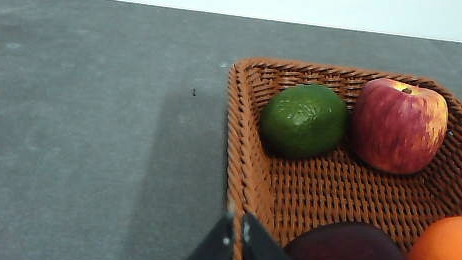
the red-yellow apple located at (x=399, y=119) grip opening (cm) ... 6.9
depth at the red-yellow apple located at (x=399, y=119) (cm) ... 33.5
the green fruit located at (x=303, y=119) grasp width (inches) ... 2.7
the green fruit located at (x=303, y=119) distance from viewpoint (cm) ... 34.1
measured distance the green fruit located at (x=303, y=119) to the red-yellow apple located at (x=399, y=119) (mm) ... 70
